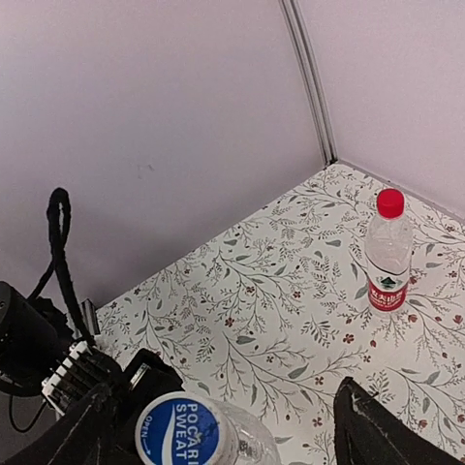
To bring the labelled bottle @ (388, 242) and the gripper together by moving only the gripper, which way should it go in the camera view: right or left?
right
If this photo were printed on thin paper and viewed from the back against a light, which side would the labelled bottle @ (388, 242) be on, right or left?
left
